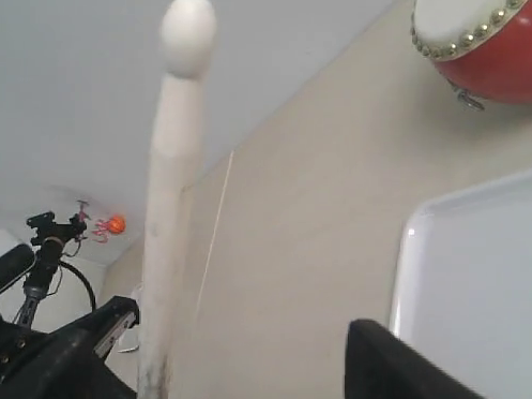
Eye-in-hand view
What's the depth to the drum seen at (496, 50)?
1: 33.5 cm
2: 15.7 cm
1
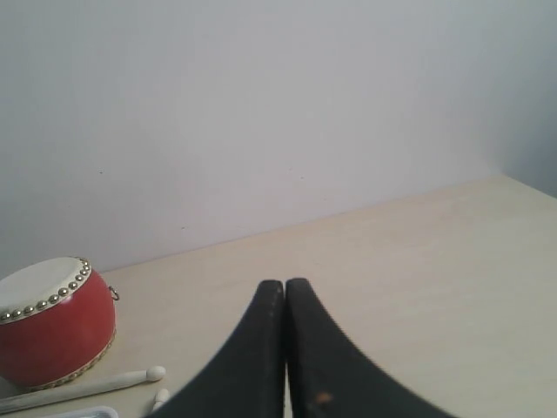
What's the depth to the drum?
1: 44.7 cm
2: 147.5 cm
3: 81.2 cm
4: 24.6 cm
1
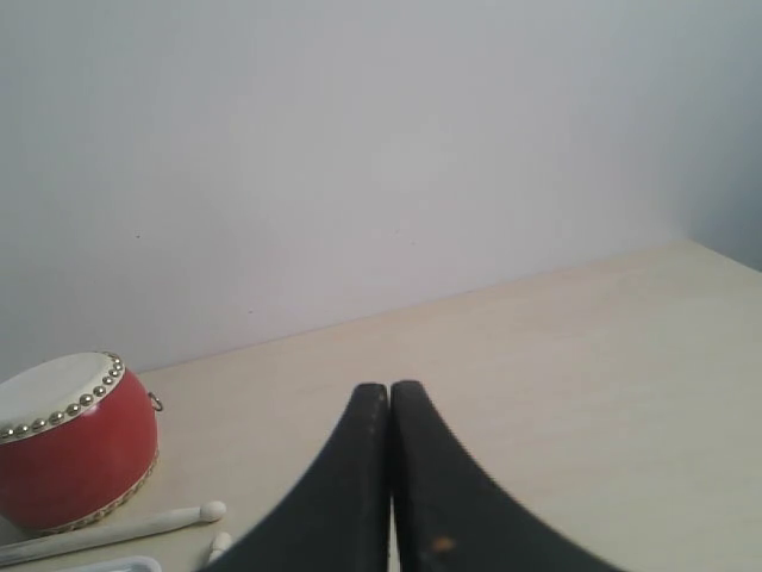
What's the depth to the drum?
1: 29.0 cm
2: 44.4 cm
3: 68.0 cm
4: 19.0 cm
2
